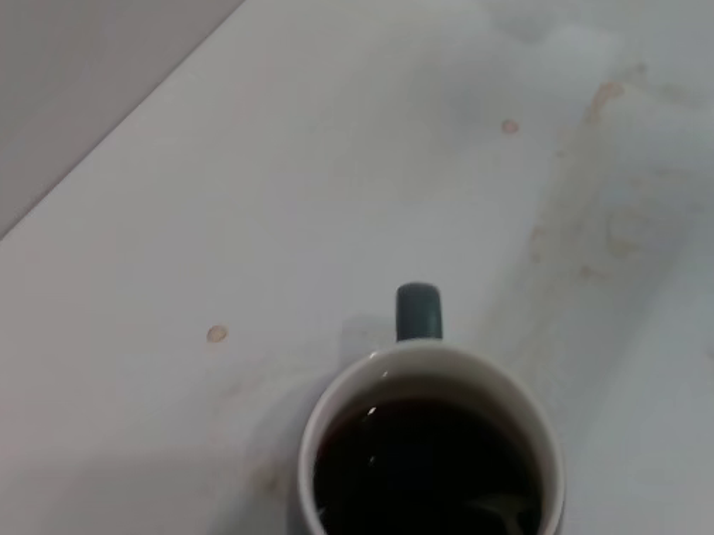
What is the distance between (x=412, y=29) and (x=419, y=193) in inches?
4.30

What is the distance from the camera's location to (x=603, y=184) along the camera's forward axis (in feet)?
1.358

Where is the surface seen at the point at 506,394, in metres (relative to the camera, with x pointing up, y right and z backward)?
(-0.043, 0.051, -0.292)

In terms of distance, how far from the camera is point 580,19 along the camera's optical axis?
1.539ft

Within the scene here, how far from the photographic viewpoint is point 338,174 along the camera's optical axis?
42.4 cm

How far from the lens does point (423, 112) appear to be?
441mm

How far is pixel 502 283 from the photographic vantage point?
0.389 m

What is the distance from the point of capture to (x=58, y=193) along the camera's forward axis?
428 mm

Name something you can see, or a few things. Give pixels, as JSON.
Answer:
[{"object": "grey cup", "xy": [422, 466]}]

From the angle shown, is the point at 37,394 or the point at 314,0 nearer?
the point at 37,394

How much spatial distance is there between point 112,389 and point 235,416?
56mm

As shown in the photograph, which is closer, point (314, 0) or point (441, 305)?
point (441, 305)

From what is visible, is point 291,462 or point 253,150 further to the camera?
point 253,150

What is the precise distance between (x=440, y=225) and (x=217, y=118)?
13.1 cm

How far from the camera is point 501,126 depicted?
1.426 feet

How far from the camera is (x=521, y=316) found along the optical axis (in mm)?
381

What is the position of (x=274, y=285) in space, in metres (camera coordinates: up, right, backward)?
(-0.008, -0.037, -0.395)

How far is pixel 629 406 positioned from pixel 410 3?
0.832 feet
